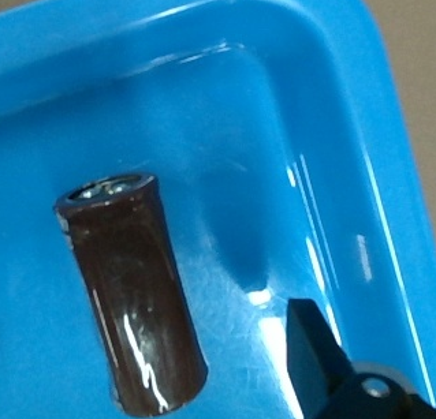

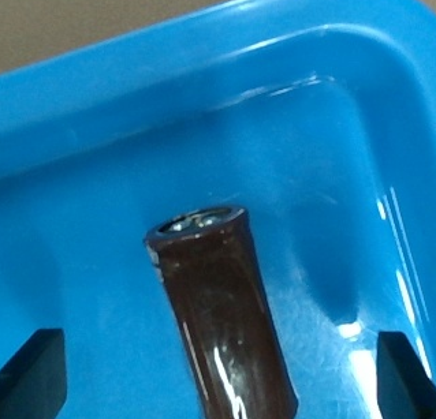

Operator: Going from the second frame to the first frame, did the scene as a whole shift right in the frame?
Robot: No
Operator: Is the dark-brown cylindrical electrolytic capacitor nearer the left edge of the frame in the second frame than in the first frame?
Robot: No
